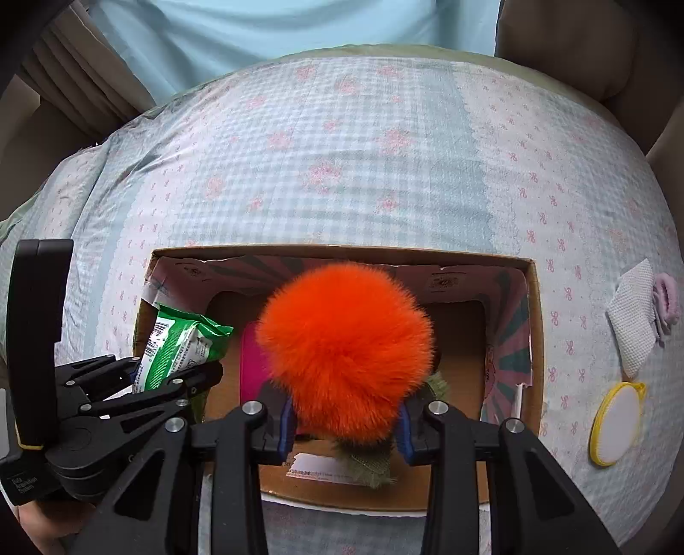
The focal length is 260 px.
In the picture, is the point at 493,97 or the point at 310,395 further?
the point at 493,97

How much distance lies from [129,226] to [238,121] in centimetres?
25.9

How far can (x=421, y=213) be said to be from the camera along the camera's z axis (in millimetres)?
244

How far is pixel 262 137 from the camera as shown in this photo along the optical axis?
1.037ft

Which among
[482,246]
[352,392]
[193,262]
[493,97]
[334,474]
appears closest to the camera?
[352,392]

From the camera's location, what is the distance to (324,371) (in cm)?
8.1

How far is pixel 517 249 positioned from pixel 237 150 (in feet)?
1.248

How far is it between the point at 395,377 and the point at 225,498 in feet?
0.204

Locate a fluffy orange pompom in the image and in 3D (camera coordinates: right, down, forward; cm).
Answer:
(346, 354), at (0.1, 2.0, 8.1)

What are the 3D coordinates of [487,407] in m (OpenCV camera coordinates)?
(0.119, 0.095, 0.175)

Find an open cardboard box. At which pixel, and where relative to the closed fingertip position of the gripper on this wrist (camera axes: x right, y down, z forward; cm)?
[536, 324], offset (11.4, -1.7, -0.6)

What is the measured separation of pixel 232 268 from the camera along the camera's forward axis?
19.5cm

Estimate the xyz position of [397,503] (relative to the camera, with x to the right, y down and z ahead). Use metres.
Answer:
(0.032, 0.124, 0.114)

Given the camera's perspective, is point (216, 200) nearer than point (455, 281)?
No

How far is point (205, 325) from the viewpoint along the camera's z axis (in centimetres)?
17.7

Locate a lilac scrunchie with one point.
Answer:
(667, 304)

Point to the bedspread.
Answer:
[343, 171]

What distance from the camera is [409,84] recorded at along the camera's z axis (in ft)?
0.977

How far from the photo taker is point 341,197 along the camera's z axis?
0.263m

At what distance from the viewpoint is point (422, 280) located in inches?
6.77

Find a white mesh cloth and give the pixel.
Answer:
(633, 319)

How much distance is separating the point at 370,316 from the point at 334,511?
4.87 inches
